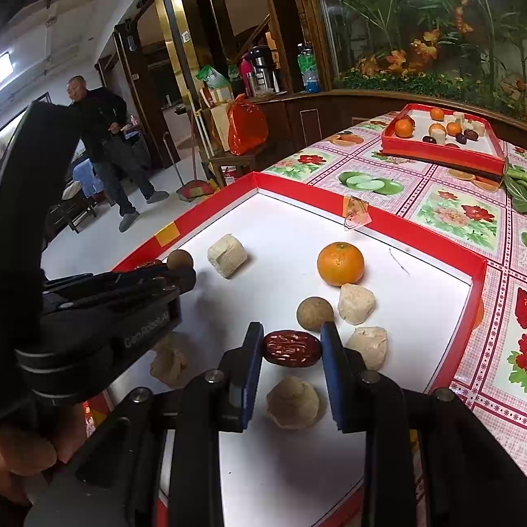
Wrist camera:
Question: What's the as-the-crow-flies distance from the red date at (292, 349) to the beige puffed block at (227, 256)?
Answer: Straight line: 107 millimetres.

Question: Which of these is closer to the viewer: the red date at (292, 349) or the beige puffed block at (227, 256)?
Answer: It's the red date.

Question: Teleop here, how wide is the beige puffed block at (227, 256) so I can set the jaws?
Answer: Best guess: 29 millimetres.

